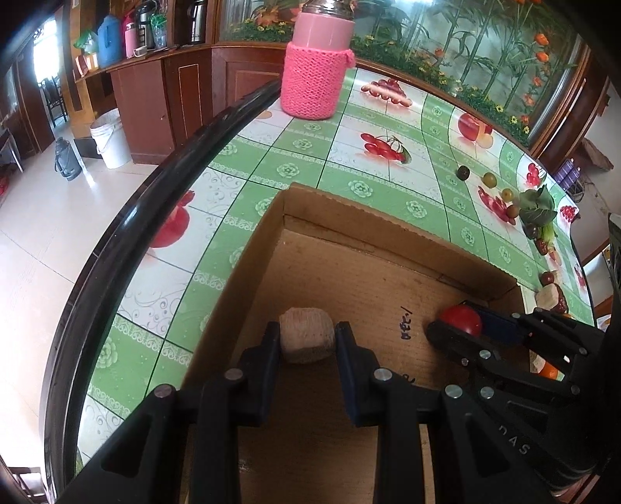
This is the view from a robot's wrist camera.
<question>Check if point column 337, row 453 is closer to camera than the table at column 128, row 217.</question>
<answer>Yes.</answer>
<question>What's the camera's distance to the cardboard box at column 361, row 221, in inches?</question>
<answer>It's 5.7 in away.</answer>
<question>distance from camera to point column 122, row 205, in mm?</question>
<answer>Point column 122, row 205 sits about 1002 mm away.</answer>
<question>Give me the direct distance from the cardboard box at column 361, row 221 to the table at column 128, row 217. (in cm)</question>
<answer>I get 17.2 cm.</answer>
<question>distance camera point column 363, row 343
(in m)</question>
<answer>Maybe 0.133 m.</answer>
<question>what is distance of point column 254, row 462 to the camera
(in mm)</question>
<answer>Depth: 90 mm.</answer>
